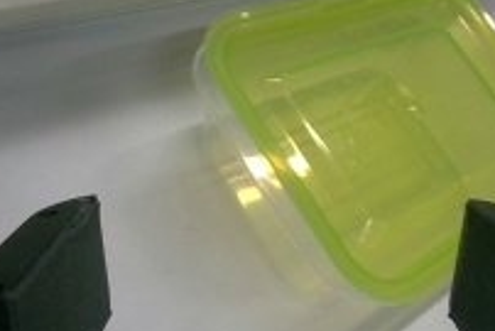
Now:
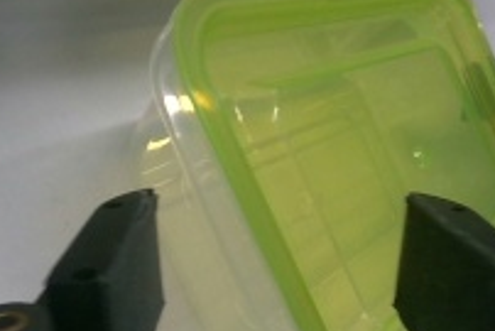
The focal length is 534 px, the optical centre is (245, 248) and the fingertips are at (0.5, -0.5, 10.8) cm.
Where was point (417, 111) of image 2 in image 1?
[430, 78]
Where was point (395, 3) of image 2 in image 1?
[392, 3]
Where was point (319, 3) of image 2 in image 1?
[318, 14]
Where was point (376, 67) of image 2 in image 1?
[386, 52]
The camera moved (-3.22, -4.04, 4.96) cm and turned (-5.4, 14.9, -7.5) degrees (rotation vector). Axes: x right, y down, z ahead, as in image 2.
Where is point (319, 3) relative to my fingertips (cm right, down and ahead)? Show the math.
In image 1: (318, 14)
Lens distortion: small
Corrected for the turn = (318, 14) rotated by (5.4, -14.9, 7.5) degrees = (213, -43)
Parallax in x = 213 − 319 = -106 px
Pixels from centre = 213 − 245 = -32 px
Depth = (focal length × move right − pixels from centre × move ahead) / parallax = (534 × (-3.22) − (-32) × 4.96) / (-106) = (-1719.48 − (-158.72)) / (-106) = -1560.76 / (-106) = 14.7 cm
Right of the camera = (x − centre x) × depth / focal length = (319 − 245) × 14.7 / 534 = 2.0 cm
Down from the camera = (y − centre y) × depth / focal length = (3 − 248) × 14.7 / 534 = -6.7 cm
Offset = (right, down, depth) − fingertips = (2.0, -6.7, 14.7) − (0.5, -0.5, 10.8) = (1.5, -6.2, 3.9) cm
Between the fingers? no
